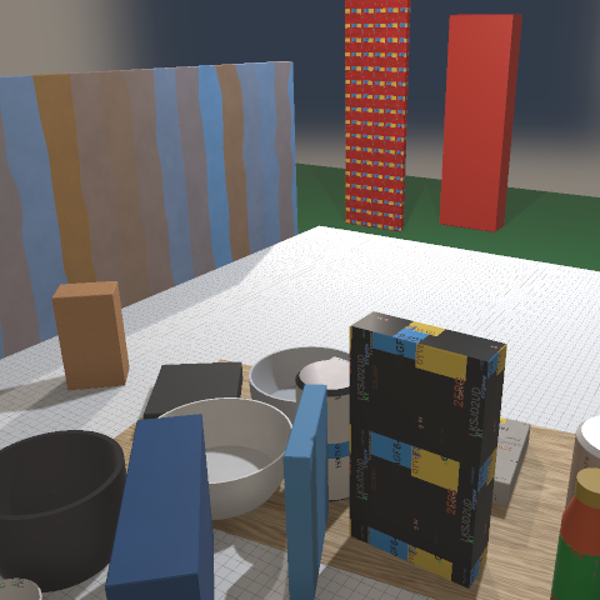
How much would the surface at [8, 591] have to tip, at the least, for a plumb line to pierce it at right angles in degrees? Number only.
87
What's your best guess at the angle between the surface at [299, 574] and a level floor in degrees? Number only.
90
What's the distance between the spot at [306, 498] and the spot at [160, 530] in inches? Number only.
4.4
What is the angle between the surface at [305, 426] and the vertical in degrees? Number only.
90
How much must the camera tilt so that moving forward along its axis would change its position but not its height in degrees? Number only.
22
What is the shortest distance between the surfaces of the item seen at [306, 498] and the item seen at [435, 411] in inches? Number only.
0.9
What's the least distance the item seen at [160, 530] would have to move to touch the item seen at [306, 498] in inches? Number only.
2.3
